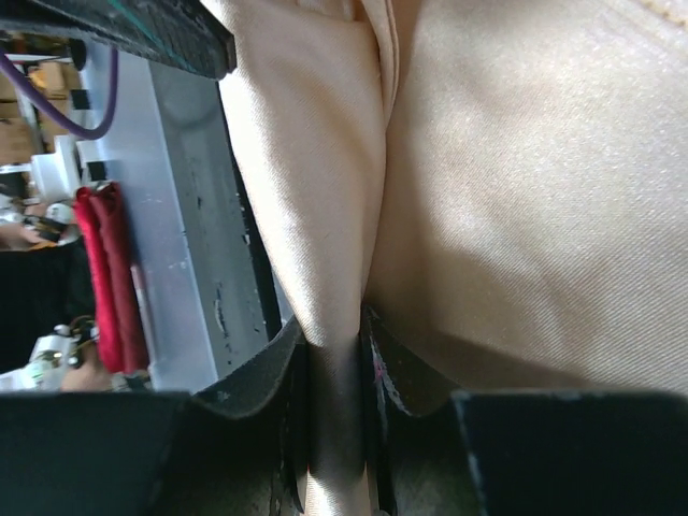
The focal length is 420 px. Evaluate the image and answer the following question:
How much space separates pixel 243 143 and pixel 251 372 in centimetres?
5.9

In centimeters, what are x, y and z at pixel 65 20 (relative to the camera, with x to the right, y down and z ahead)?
(-5.4, -4.6, 8.1)

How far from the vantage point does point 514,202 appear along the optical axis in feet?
0.315

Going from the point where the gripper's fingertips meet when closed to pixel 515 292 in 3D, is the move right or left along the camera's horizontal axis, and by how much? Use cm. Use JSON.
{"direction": "right", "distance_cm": 4.4}

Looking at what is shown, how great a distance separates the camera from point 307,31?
0.342 feet

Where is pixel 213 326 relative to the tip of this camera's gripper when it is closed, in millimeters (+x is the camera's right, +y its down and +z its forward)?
(-94, 29, 164)

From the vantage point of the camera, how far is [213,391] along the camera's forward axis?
0.079m

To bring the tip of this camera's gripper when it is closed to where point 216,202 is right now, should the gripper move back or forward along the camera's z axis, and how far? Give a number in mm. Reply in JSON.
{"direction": "forward", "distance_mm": 110}

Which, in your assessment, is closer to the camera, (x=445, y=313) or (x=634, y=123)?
(x=634, y=123)

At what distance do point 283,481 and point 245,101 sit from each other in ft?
0.290

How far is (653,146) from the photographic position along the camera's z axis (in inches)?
2.83

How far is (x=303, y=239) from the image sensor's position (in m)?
0.109

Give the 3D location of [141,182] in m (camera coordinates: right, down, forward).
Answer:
(-0.208, -0.080, 0.434)

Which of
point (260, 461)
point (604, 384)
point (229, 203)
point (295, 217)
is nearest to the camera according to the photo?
point (260, 461)

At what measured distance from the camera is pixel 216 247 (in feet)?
0.900

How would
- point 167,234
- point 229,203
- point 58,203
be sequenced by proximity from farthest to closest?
point 58,203 → point 167,234 → point 229,203

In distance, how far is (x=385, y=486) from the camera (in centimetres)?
9.2

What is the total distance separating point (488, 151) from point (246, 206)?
158 millimetres

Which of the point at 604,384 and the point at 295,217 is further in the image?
the point at 295,217

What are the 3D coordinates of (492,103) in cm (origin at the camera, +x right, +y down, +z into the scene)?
(3.4, -3.5, 9.5)

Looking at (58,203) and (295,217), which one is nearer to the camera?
(295,217)

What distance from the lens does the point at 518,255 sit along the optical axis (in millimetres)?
98

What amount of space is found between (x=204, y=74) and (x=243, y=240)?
0.158 meters

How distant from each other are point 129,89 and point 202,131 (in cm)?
19.3

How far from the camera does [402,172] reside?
124mm

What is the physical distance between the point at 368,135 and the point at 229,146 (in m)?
0.138

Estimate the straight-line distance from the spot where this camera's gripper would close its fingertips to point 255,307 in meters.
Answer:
0.109
